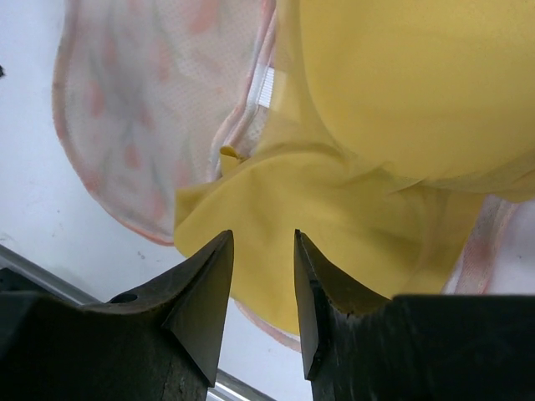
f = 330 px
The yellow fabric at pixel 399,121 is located 0.078 m from the end effector's fingertips.
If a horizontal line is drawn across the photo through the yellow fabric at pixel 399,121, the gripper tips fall below it.
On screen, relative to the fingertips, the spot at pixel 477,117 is higher.
